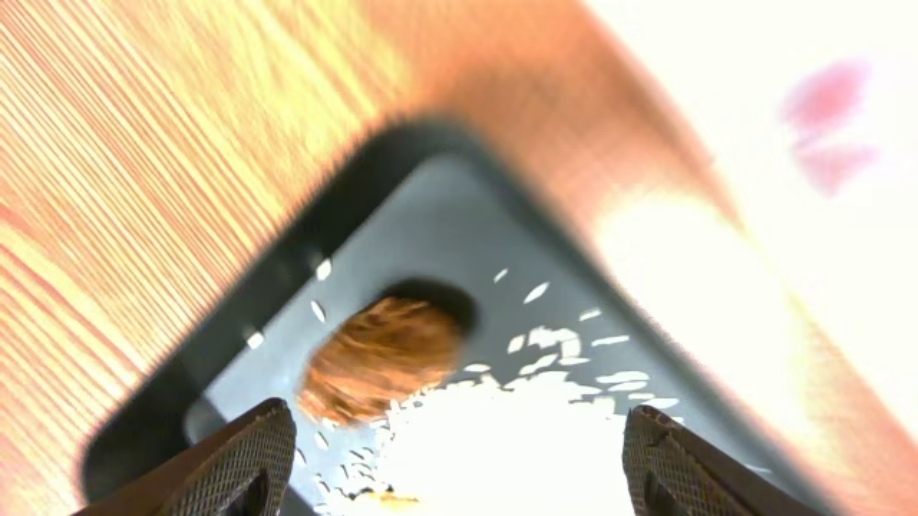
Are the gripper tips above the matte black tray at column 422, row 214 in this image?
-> no
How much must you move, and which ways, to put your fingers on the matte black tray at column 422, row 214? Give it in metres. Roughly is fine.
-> left 0.01 m / up 0.01 m / forward 0.09 m
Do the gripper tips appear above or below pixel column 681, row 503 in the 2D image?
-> above
